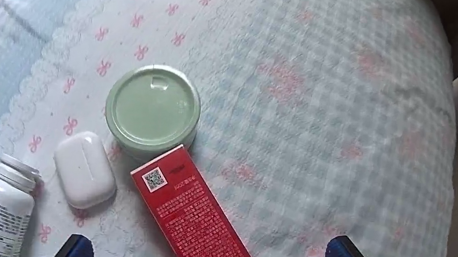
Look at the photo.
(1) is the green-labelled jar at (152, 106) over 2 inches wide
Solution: yep
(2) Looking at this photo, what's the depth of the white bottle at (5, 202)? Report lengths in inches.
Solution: ~6.4 inches
